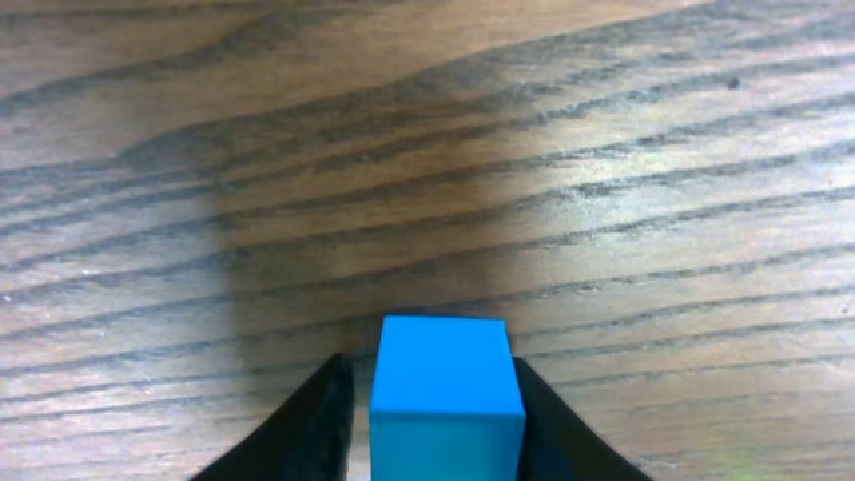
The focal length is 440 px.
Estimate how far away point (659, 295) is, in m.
0.091
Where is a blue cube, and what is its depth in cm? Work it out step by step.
Pixel: (446, 413)
Opposite edges: (372, 398), (520, 398)
Apparent size = 520 − 372 = 148 px
Physical size ≈ 2.5 cm
Distance from the camera = focal length × physical size / apparent size = 440 × 2.5 / 148 = 7.4 cm
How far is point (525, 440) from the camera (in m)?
0.082
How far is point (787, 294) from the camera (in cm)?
9.0
